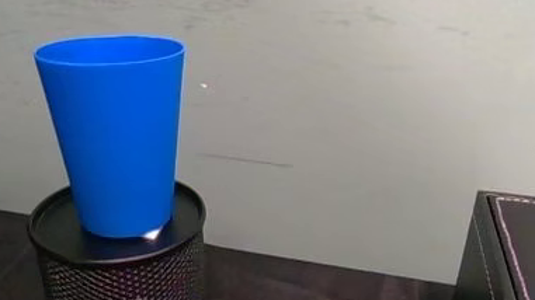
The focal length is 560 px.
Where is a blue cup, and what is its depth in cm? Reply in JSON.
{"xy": [113, 87], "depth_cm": 21.0}
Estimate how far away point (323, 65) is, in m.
0.599
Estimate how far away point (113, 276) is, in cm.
23.3
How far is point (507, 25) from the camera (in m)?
0.528
